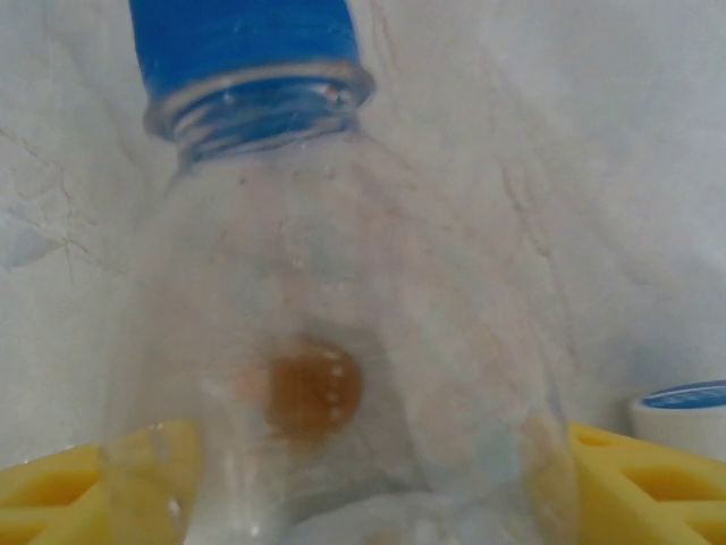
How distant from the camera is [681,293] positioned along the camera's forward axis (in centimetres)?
10.9

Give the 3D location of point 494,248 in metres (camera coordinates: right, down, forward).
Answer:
(0.032, -0.006, 0.103)

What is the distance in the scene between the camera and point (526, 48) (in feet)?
0.332

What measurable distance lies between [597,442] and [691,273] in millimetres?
59

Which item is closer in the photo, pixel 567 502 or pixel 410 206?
pixel 567 502

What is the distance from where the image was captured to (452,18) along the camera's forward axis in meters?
0.099

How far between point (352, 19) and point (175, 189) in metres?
0.053

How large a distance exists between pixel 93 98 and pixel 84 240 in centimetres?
2.9

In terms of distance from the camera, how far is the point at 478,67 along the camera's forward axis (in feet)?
0.328

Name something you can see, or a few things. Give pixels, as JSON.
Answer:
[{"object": "blue-capped clear bottle", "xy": [330, 342]}]

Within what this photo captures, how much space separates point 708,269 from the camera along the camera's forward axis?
109 millimetres

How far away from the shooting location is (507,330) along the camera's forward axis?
104mm

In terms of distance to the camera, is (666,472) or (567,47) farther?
(567,47)

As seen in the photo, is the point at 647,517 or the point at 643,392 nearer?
the point at 647,517

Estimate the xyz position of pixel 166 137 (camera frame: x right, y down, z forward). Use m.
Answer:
(-0.040, -0.028, 0.093)

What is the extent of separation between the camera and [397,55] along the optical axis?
98mm

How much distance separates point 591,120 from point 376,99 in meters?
0.051

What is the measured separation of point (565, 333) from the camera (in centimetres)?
10.6
